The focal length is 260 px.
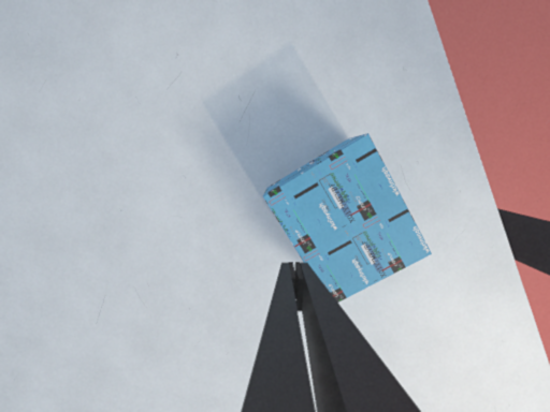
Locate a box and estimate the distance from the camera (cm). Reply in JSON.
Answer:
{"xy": [347, 218], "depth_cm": 22.3}

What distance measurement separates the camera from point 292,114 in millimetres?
271

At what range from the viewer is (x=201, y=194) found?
0.950ft

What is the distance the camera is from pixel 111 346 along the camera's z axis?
330 mm

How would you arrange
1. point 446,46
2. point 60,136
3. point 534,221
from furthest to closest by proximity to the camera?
1. point 446,46
2. point 534,221
3. point 60,136

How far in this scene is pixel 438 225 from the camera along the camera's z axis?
28.8 cm

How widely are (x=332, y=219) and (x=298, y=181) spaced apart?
4.4 cm

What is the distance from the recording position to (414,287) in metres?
0.303

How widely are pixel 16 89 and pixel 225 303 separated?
0.323 meters

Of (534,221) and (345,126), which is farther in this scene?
(534,221)

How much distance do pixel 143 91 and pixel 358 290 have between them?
291mm

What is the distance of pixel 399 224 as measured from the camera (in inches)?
8.78

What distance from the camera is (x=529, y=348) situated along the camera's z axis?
314mm

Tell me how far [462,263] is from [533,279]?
4.129ft

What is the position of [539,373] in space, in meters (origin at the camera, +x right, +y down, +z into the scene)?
(0.326, 0.207, 0.320)

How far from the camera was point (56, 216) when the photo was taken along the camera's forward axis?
0.299 metres

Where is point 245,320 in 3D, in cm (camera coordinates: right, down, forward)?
(-3.6, 14.0, 31.8)

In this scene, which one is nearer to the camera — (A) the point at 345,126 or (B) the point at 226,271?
(A) the point at 345,126
